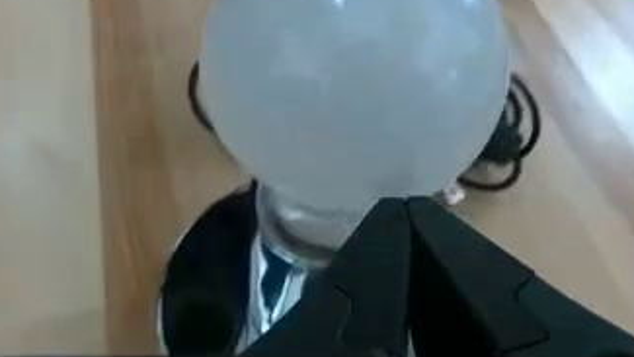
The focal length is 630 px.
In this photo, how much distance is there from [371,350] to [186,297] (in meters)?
0.162

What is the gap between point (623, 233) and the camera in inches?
10.11

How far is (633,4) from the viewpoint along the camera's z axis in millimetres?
344

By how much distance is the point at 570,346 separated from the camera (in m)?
0.061

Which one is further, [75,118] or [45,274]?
[75,118]

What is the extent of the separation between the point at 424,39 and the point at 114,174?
163 millimetres

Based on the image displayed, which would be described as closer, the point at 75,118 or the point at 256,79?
the point at 256,79

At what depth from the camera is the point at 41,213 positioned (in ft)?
0.784

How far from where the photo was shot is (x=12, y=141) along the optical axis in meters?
0.255

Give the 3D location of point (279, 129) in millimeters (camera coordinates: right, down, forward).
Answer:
(-7, -10, 133)

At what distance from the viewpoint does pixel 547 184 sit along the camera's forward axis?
0.267 meters

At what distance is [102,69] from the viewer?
28.0 cm

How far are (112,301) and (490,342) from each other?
0.182 meters

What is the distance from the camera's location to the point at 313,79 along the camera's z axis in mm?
126

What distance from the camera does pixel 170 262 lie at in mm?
224

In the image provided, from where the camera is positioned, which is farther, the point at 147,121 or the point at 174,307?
the point at 147,121

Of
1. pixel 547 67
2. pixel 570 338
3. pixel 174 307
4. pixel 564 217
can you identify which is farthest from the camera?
pixel 547 67

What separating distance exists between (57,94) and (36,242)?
69 mm

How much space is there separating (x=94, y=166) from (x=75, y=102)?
0.114 ft

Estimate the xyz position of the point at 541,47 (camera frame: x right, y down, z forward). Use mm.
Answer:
(115, -67, 316)

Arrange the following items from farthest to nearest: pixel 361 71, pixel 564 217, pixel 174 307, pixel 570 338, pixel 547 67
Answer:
pixel 547 67 > pixel 564 217 > pixel 174 307 > pixel 361 71 > pixel 570 338

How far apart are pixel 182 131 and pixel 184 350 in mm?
94

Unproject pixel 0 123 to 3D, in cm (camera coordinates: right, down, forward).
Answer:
(-12.4, -2.2, 25.9)
